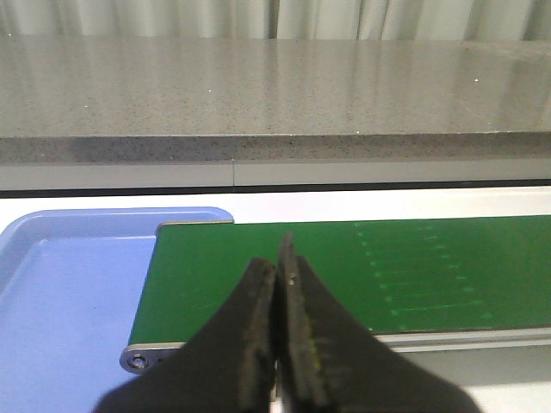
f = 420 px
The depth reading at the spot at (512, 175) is 65.1 cm.
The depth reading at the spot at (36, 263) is 48.0 cm.
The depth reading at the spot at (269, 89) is 75.6 cm.
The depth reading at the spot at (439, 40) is 109.4 cm.
